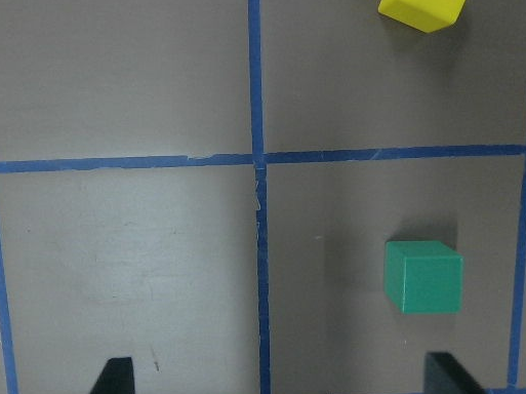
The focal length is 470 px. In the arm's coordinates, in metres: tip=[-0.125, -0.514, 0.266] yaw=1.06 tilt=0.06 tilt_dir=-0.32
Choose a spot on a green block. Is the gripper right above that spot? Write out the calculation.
Green block: pixel (423, 270)
Going straight down, the gripper lands at: (248, 207)
Error right in the image ≈ 0.142 m
Error up in the image ≈ -0.045 m
Image right, in the arm's axes = (cos(yaw), sin(yaw)) = (cos(1.06), sin(1.06)) = (0.489, 0.872)
Image up, in the arm's axes = (-sin(yaw), cos(yaw)) = (-0.872, 0.489)
Move = error right × image right + error up × image up = 0.142 × (0.489, 0.872) + (-0.045) × (-0.872, 0.489) = (0.109, 0.102) m
Goal = tip + move = (-0.125, -0.514) + (0.109, 0.102) = (-0.016, -0.412) m
Distance to move = √(0.109² + 0.102²) = 0.149 m
Lined up (within 0.02 m)? 0.149 ≥ 0.02, so no
